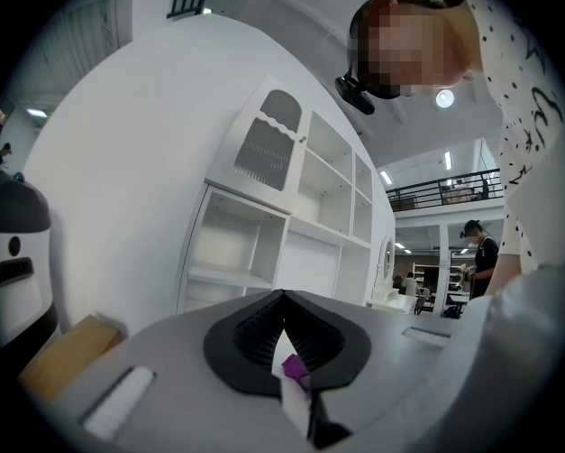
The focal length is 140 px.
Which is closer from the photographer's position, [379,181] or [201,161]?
[201,161]

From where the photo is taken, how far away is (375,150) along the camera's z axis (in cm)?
401.8

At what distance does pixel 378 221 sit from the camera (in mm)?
1536

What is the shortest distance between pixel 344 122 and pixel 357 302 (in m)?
1.876

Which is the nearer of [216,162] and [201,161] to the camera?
[216,162]

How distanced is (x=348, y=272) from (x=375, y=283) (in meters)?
0.913

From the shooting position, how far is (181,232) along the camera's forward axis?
0.492 metres

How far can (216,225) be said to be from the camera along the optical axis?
21.99 inches

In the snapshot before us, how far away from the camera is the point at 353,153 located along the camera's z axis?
0.781 m

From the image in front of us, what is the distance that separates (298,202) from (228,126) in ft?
1.907

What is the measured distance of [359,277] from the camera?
815 millimetres

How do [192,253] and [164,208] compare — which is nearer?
[192,253]

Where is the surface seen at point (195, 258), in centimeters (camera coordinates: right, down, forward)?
(-36.0, 13.4, 50.6)

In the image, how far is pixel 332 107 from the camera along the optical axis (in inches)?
47.53

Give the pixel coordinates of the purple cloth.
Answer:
(296, 366)

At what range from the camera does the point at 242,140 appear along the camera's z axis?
15.04 inches

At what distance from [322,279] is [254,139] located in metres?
0.903

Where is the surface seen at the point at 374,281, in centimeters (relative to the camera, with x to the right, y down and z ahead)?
(111.1, 66.6, 140.1)
